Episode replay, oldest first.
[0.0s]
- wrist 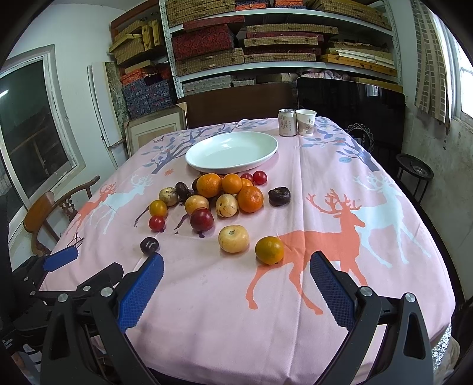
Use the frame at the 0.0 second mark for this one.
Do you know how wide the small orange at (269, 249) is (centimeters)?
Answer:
3.8
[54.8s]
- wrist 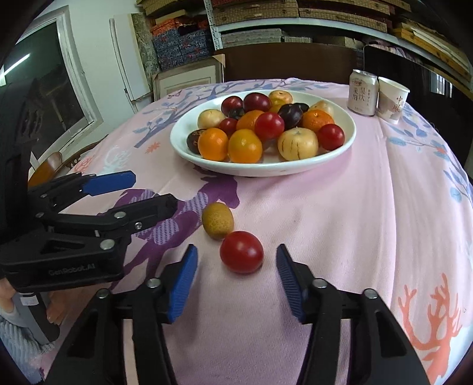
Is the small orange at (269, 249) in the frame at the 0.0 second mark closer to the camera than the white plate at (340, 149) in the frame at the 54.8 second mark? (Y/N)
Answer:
N.
